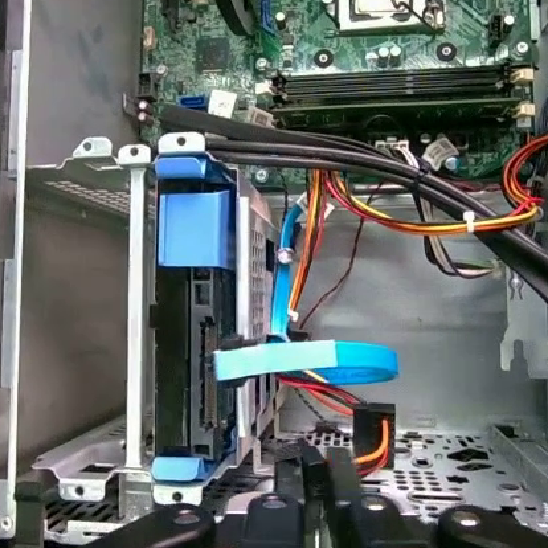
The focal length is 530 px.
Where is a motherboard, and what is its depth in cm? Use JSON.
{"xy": [375, 40], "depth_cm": 32.3}
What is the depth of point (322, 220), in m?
0.266
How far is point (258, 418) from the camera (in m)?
0.226
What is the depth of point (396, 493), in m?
0.216
